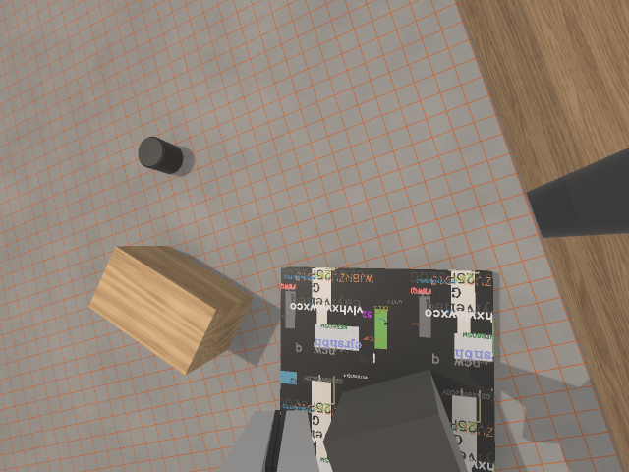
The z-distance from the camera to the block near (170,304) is 21.8 centimetres.
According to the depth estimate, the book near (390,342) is 22.3 centimetres from the camera.
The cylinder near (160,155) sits 25.7 centimetres from the camera.
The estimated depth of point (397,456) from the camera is 16.3 centimetres.
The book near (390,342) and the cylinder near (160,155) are 21.4 centimetres apart.
